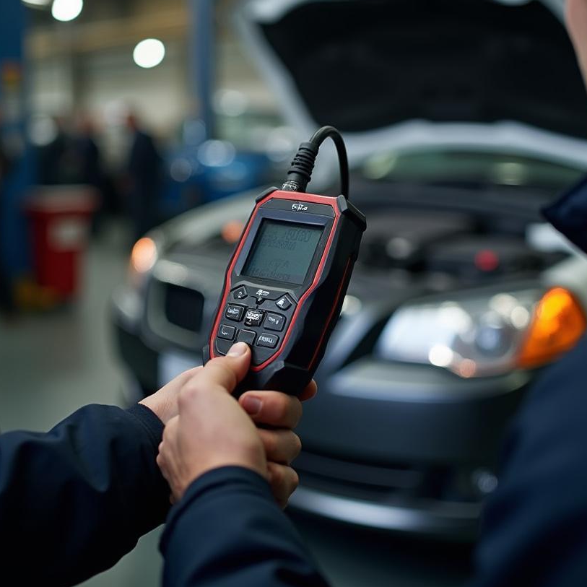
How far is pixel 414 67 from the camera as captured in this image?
105 inches

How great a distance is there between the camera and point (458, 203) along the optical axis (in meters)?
2.66

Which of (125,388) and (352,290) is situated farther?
(125,388)

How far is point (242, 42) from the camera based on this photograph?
271cm

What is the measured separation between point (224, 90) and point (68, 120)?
4.59 metres

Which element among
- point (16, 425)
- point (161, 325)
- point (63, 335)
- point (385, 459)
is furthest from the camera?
point (63, 335)

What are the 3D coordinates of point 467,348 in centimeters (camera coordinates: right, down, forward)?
(43, 14, 185)

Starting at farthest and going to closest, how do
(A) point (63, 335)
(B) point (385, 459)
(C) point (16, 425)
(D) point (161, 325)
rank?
(A) point (63, 335) > (C) point (16, 425) > (D) point (161, 325) > (B) point (385, 459)

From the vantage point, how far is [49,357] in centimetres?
373

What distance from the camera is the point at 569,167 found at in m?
2.61

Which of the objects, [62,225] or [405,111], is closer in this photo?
[405,111]

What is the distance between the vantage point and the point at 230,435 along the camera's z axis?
0.58 metres

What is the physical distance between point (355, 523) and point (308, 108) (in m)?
1.64

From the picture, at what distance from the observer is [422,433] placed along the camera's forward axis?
5.80 feet

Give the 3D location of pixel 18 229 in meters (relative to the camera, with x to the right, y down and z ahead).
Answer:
(-1.85, -0.43, 4.97)

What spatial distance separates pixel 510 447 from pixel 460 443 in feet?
4.37

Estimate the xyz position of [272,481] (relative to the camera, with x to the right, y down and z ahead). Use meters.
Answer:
(-0.02, 0.16, 0.62)

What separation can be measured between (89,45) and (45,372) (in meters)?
15.5

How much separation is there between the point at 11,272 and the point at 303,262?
4581 mm

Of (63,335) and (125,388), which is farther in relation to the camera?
(63,335)

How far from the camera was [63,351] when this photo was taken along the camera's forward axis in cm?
385

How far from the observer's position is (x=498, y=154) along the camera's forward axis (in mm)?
2815

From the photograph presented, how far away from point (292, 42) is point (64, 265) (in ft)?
9.27
